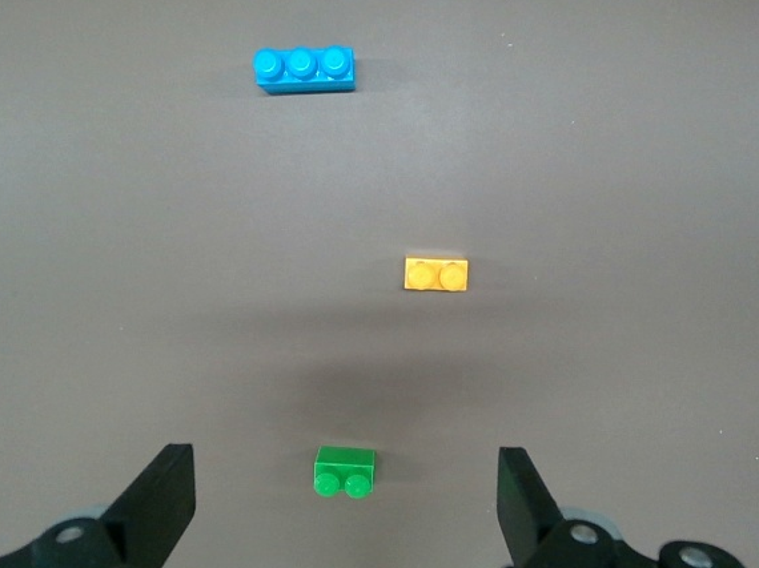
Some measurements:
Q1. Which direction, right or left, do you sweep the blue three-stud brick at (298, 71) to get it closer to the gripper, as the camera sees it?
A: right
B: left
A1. A

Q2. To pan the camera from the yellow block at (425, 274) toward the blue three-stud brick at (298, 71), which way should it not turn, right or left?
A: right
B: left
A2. A

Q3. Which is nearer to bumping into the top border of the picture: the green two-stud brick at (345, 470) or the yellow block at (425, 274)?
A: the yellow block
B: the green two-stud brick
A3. A

